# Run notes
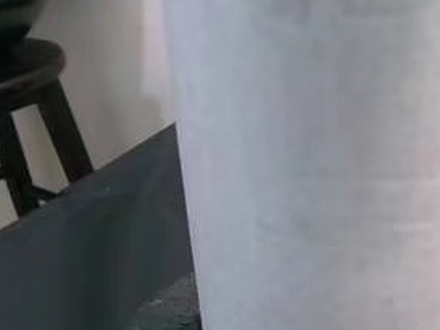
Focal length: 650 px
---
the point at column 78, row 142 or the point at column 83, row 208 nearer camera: point at column 83, row 208
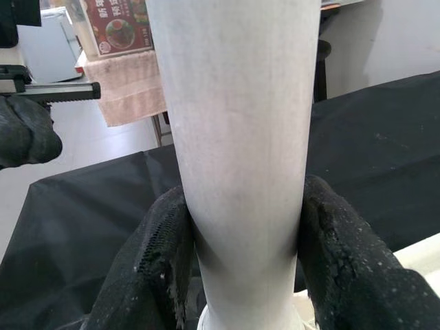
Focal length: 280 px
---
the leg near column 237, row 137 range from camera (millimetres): 58
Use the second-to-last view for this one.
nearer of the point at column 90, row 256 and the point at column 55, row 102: point at column 90, row 256
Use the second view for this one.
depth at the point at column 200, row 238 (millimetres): 78
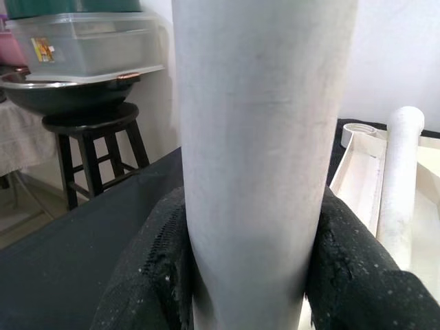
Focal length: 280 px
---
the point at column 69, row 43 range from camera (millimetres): 611
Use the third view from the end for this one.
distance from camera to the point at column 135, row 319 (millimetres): 77
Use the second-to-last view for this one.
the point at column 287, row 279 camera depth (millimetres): 85
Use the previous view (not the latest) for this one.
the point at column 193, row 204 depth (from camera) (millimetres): 73
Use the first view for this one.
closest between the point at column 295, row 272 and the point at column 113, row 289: point at column 295, row 272
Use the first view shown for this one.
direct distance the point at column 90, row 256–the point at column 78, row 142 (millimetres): 560
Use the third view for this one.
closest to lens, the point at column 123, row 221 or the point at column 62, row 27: point at column 123, row 221
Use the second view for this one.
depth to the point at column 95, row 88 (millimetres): 196
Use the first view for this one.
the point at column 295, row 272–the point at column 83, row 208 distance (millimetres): 322
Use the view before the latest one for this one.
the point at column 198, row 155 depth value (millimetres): 63
